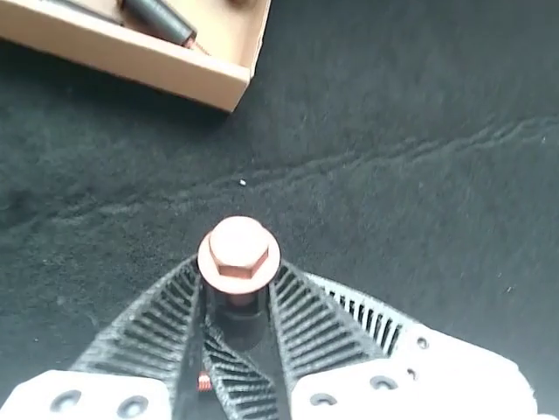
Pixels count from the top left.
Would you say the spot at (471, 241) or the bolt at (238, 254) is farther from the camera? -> the spot at (471, 241)
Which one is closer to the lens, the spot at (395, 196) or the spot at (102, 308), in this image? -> the spot at (102, 308)
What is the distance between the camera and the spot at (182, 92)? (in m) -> 0.250 m
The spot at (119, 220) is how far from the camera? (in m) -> 0.217 m
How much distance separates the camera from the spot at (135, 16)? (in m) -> 0.255 m
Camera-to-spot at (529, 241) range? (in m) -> 0.274 m
